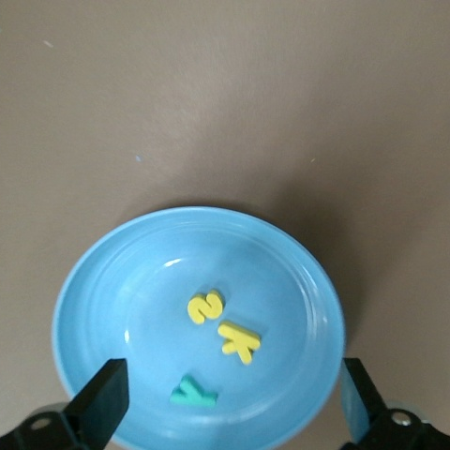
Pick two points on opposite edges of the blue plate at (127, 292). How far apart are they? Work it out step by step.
Actual size ≈ 19.6 cm
Opposite edges: (52, 328), (343, 328)
Size in pixels = 343 − 52 = 291 px
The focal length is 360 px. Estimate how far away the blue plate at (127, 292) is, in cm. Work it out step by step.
Depth = focal length × actual size ÷ size in pixels = 360 × 19.6 ÷ 291 = 24.2 cm
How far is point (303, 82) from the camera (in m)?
0.233
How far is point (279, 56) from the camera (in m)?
0.229
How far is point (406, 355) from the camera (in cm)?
28.3
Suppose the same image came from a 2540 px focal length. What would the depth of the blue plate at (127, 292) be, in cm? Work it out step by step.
Depth = focal length × actual size ÷ size in pixels = 2540 × 19.6 ÷ 291 = 171.1 cm
